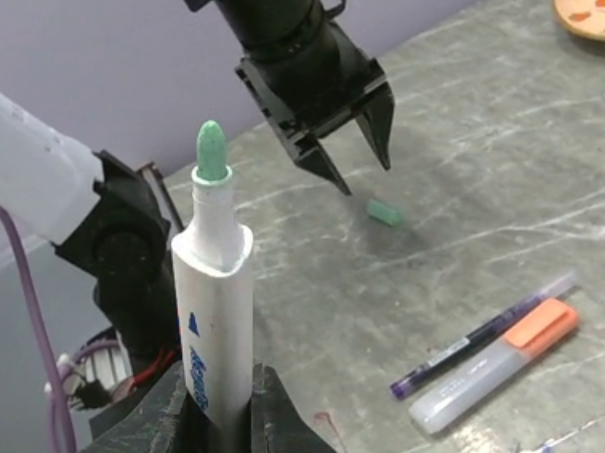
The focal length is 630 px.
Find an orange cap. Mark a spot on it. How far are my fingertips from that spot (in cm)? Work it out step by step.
Where the fingertips would meet: pixel (223, 381), depth: about 14.9 cm
Orange cap: pixel (551, 320), depth: about 37.7 cm
Ahead = object depth - fingertip depth = 37.7 - 14.9 = 22.8 cm
Right of the fingertips: about 18.9 cm
Down from the fingertips: about -0.7 cm
Straight-line distance = sqrt(ahead^2 + right^2 + down^2) = sqrt(22.8^2 + 18.9^2 + (-0.7)^2) = 29.6 cm
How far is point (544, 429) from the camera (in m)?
0.351
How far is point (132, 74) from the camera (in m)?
0.687
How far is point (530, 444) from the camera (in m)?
0.348
